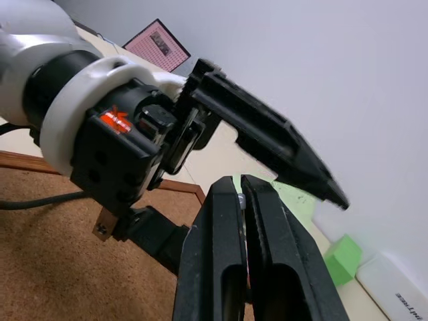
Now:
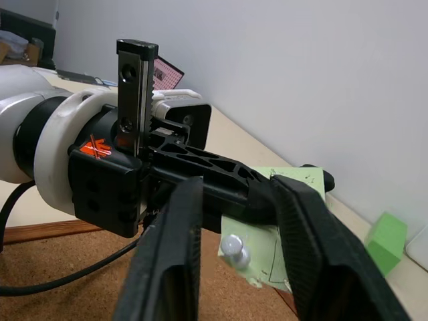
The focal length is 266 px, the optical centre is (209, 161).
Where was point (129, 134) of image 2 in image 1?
moved
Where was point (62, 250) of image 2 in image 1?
[43, 186]
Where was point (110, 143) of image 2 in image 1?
moved
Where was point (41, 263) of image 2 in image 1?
[19, 193]
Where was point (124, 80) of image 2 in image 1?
moved
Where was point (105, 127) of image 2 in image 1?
moved
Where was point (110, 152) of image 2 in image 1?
moved
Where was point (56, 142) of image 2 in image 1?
moved
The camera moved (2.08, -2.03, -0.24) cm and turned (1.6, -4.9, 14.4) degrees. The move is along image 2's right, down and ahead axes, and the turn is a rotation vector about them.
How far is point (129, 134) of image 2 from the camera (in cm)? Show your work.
In image 1: it moved, so can't triangulate
Estimated depth ≈ 11.3 cm
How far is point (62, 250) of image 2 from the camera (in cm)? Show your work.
In image 1: (43, 186)
Lens distortion: small
Corrected for the turn = (43, 186) rotated by (-1.6, 4.9, -14.4) degrees = (84, 228)
Parallax in x = 84 - 62 = 22 px
Pixels from centre = 84 - 209 = -125 px
Depth = (focal length · move right - pixels from centre · move ahead) / parallax = (266 · 2.08 - (-125) · (-0.24)) / 22 = (553.28 - 30) / 22 = 523.28 / 22 = 23.8 cm
